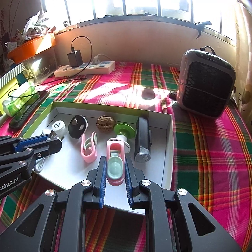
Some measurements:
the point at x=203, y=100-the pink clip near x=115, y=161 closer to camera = pink clip near x=115, y=161
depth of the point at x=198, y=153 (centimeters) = 16.8
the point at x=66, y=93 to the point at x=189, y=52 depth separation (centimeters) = 14.2
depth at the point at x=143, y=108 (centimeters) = 24.3
